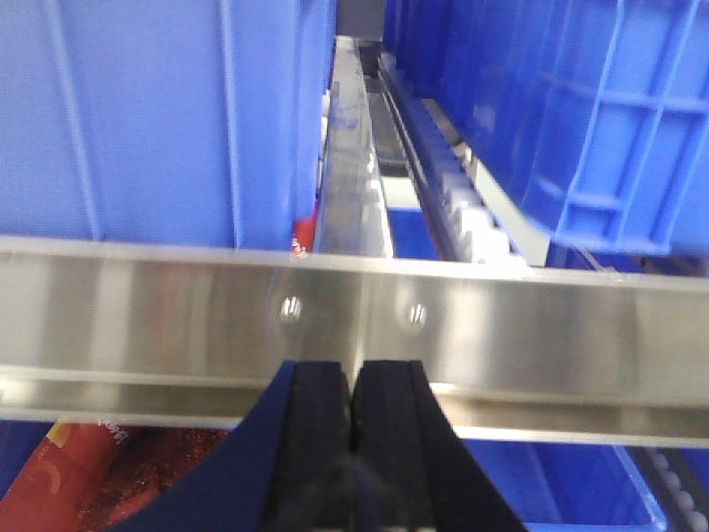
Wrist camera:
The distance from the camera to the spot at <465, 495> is 7 centimetres.
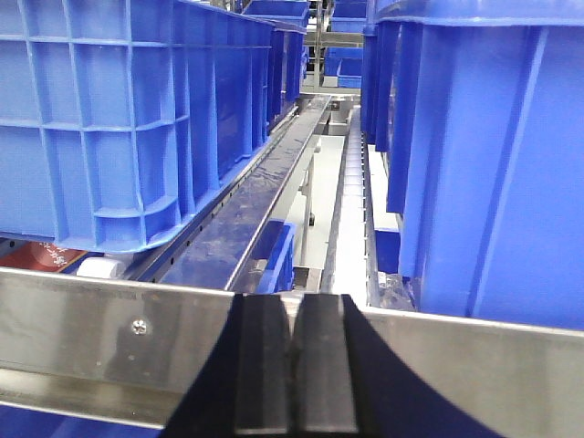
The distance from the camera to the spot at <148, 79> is 27 centimetres.
